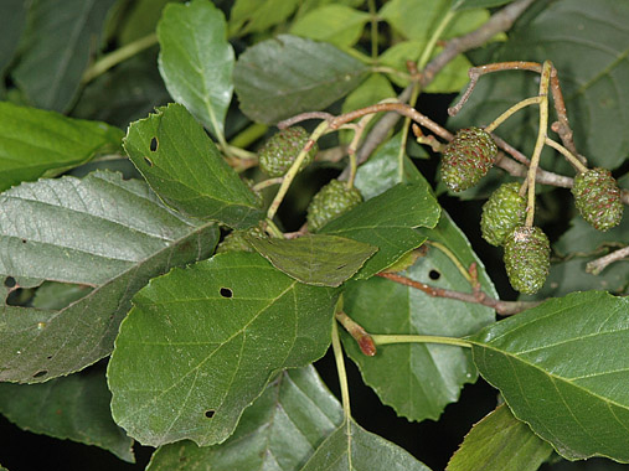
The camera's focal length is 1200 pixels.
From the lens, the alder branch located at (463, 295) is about twelve inches away.
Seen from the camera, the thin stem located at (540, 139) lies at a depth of eleven inches.
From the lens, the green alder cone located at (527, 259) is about eleven inches away.
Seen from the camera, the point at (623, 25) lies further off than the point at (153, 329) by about four inches.
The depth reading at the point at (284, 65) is thirteen inches.
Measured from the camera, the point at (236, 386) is ten inches away.
